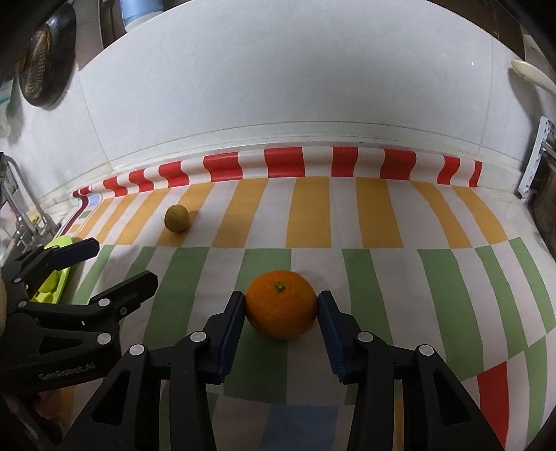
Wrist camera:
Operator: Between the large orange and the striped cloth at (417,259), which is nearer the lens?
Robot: The large orange
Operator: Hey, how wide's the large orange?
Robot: 3.8cm
